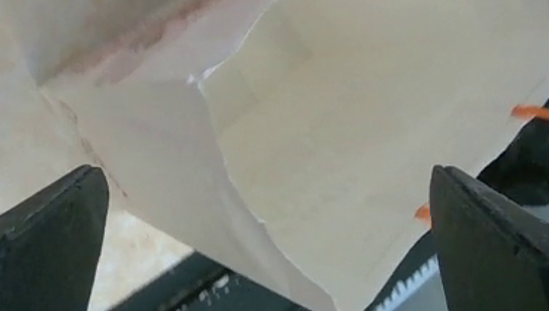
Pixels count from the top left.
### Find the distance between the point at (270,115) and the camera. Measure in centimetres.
I'd estimate 49.5cm.

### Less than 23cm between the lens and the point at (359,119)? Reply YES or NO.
NO.

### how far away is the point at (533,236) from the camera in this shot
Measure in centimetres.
I'd estimate 10.0cm.

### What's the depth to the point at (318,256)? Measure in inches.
About 11.5in.

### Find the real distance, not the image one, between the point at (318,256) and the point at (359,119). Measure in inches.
The distance is about 4.9in.

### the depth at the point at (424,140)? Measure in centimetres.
About 33.5cm.

